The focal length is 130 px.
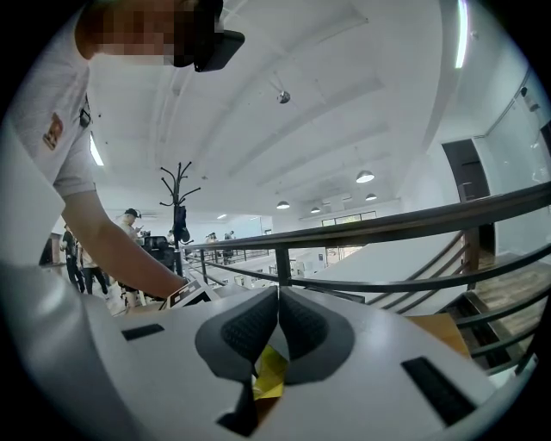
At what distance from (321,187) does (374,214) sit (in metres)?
3.497

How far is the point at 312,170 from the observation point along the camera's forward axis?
215.80 inches

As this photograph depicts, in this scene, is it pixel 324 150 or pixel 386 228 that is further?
pixel 324 150

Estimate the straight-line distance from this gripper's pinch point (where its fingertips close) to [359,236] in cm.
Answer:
36.6

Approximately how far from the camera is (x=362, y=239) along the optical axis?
35.5 cm

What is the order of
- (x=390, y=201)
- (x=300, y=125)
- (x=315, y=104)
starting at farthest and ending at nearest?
(x=390, y=201) > (x=300, y=125) > (x=315, y=104)

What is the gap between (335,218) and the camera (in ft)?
25.297

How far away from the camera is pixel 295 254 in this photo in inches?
344.65

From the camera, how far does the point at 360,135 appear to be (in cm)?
343.1

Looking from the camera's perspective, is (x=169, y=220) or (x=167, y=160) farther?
(x=169, y=220)

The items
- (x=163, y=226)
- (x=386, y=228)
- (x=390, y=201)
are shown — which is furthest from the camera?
(x=390, y=201)

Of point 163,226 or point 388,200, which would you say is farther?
point 388,200

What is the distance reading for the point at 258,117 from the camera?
112.22 inches

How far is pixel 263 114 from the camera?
108.58 inches

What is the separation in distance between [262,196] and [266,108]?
170.10 inches

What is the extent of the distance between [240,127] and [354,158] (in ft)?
14.702

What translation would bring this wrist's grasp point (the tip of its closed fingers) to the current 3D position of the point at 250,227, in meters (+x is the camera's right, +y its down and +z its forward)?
(-1.334, 0.259, 6.524)

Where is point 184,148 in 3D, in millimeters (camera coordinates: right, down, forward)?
(-2821, -2267, 3207)

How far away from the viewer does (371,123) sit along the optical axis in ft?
9.511

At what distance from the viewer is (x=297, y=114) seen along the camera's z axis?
284.5cm

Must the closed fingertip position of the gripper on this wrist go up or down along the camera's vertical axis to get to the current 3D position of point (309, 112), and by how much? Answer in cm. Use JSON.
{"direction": "up", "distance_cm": 295.5}

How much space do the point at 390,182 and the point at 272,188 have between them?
6.337 metres

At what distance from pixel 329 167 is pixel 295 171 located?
1.530 m

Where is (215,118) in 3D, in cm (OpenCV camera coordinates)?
(-151.7, -260.4, 257.8)

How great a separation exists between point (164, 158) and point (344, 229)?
5035 millimetres

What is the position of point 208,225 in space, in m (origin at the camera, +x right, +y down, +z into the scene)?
(-3.259, 0.166, 5.878)

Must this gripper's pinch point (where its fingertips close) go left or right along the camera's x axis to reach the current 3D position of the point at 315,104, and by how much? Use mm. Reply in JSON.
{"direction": "right", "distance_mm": 1001}
